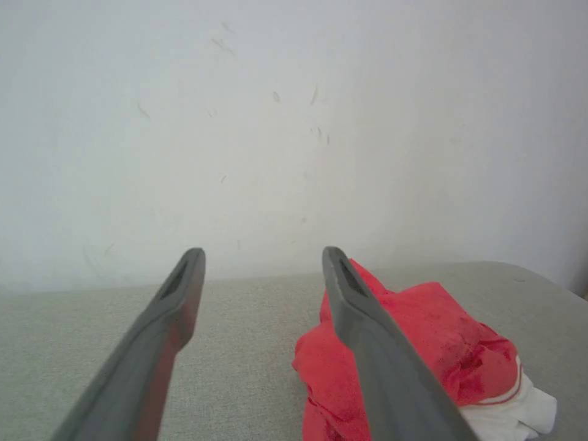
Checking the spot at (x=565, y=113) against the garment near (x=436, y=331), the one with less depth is the garment near (x=436, y=331).
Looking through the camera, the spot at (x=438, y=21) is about fifty centimetres away.
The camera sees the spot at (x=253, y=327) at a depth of thirty-four centimetres.
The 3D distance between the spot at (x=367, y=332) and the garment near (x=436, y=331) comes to twenty centimetres.
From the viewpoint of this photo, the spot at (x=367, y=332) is seven centimetres away.
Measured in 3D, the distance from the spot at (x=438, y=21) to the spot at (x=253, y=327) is fifty-five centimetres.
